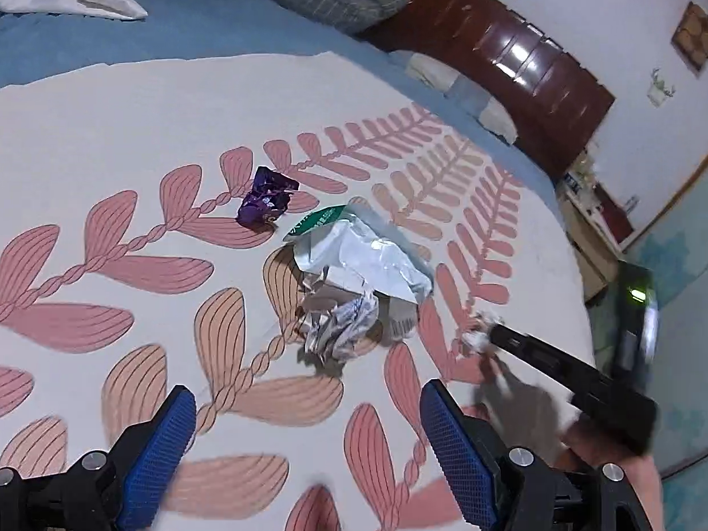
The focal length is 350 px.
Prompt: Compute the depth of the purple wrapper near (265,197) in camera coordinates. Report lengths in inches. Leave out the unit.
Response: 9.7

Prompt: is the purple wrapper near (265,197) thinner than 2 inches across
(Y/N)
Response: Y.

